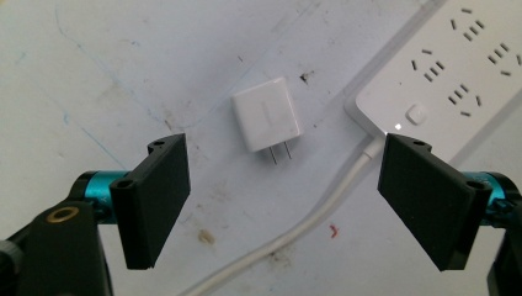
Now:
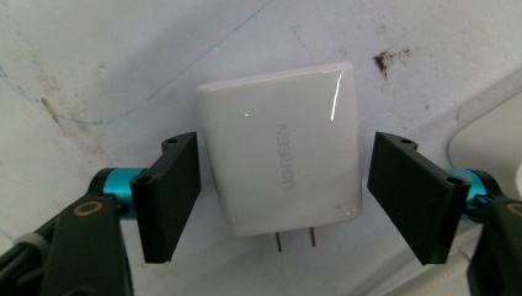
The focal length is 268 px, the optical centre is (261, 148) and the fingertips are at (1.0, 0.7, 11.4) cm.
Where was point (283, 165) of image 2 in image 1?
[266, 117]
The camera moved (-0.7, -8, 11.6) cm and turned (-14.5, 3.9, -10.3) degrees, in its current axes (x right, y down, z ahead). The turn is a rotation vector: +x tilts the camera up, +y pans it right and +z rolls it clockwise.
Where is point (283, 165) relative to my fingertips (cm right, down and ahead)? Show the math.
Same point in image 1: (266, 117)
Lens distortion: small
Without the rotation = (266, 117) rotated by (14.5, -3.9, 10.3) degrees = (260, 45)
Parallax in y = 45 - 165 = -120 px
Pixels from centre = 45 - 148 = -103 px
Depth = (focal length × move down - pixels from centre × move ahead) / parallax = (268 × (-8) - (-103) × 11.6) / (-120) = (-2144 - (-1194.8)) / (-120) = -949.2 / (-120) = 7.9 cm
Right of the camera = (x - centre x) × depth / focal length = (283 - 261) × 7.9 / 268 = 0.6 cm
Down from the camera = (y - centre y) × depth / focal length = (165 - 148) × 7.9 / 268 = 0.5 cm
From the fingertips = (right, down, depth) - fingertips = (0.6, 0.5, 7.9) - (1.0, 0.7, 11.4) = (-0.4, -0.2, -3.5) cm
Between the fingers? maybe
